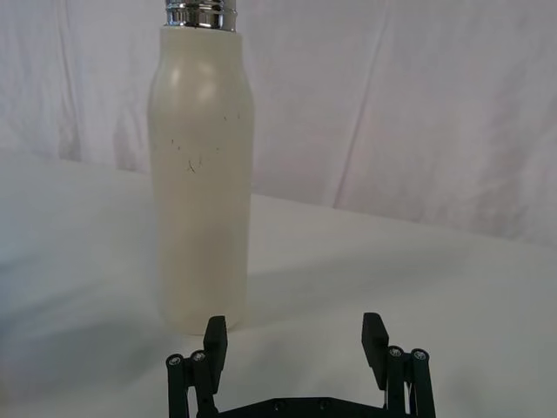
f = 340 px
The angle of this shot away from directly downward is 68 deg.
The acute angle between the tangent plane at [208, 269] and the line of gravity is 1 deg.
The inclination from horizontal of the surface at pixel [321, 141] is 90 deg.
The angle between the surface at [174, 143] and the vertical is 0 deg.
